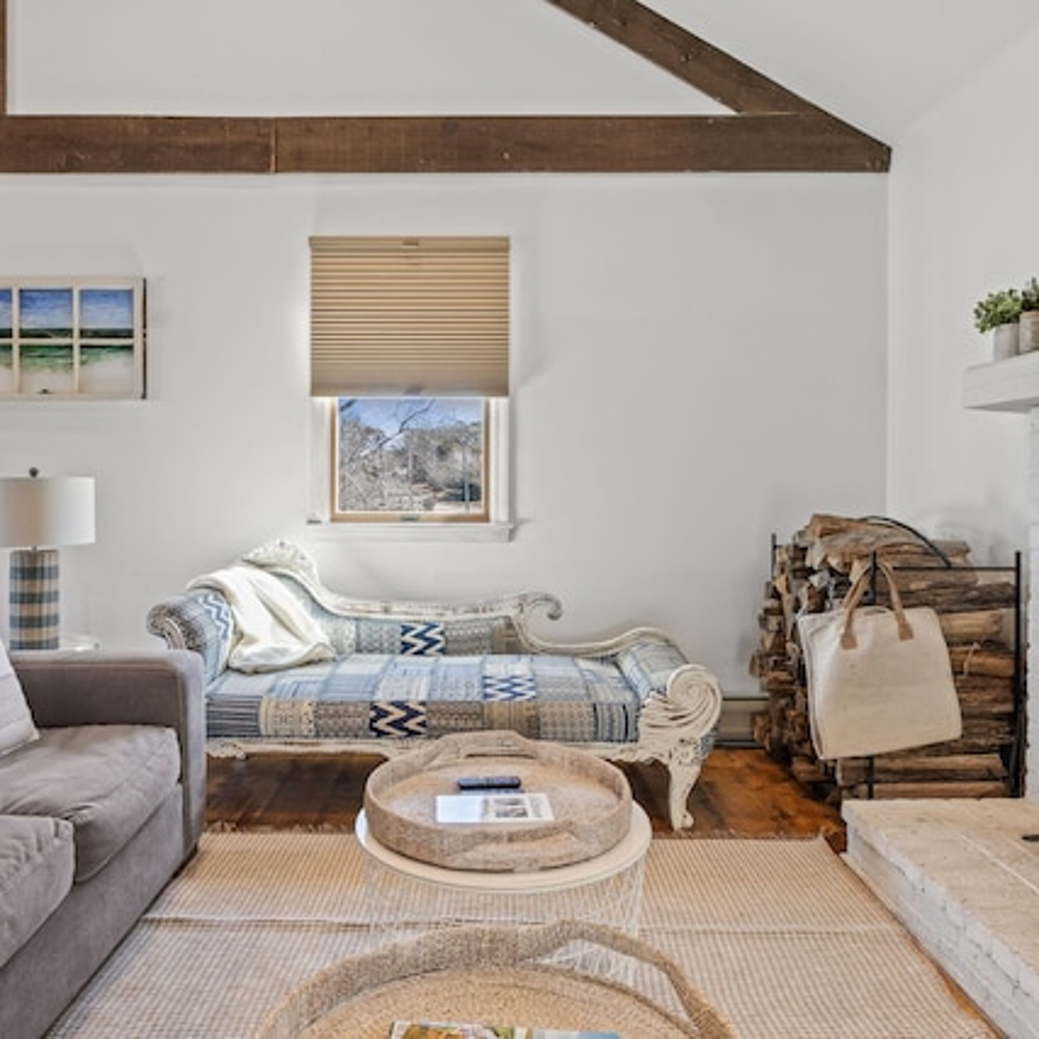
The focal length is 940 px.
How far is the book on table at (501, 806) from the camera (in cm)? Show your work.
Edge pixels: (434, 808), (552, 808)
Physical size ~ 24.0 cm
Size in pixels = 552 - 434 = 118 px
Distance from the camera = focal length * physical size / size in pixels = 940 * 24.0 / 118 = 191.2 cm
